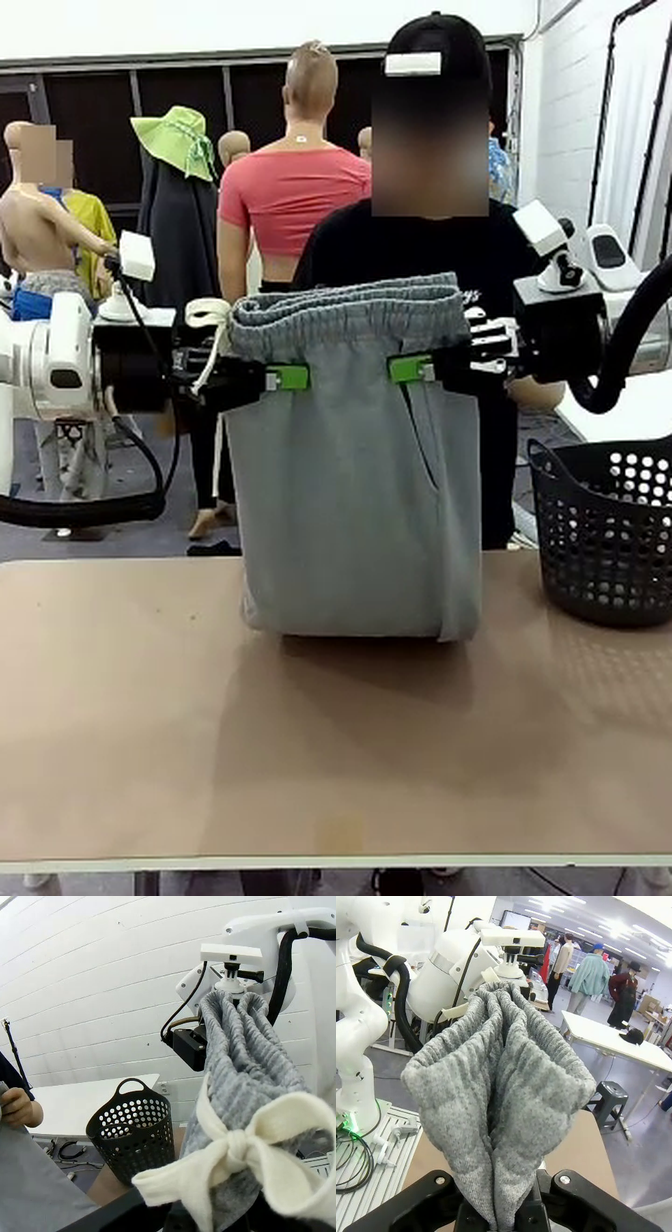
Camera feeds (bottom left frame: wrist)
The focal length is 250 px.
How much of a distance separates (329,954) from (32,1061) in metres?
2.684

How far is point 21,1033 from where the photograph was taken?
217.0 centimetres

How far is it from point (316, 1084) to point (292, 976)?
0.820m

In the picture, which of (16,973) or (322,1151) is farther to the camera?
(16,973)

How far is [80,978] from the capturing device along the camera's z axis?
185.0 cm

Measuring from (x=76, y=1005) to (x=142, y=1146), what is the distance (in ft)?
5.388

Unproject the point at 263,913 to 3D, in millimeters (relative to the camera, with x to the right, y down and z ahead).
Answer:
(642, -1009, 1401)

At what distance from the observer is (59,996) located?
193.9 centimetres

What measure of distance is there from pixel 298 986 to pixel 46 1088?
1.862 metres

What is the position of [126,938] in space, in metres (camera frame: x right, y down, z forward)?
(-0.301, -0.918, 1.678)

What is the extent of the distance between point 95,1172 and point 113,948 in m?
1.852

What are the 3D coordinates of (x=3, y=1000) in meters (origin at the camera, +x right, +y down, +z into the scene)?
(-1.629, -0.634, 2.085)

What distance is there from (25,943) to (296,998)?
7.316ft

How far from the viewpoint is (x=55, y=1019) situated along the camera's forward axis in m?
2.023

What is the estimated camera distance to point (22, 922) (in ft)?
5.698

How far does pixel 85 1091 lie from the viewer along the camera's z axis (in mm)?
1452

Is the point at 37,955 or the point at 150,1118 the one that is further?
the point at 37,955

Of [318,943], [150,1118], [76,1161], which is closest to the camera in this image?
[150,1118]

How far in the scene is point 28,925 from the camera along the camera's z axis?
174.4 cm

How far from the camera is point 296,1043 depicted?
1627 millimetres

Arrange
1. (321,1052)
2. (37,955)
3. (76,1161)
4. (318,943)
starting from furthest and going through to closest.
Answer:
(76,1161)
(37,955)
(321,1052)
(318,943)

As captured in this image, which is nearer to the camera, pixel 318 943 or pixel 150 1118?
pixel 150 1118

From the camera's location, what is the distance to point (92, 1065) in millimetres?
2096
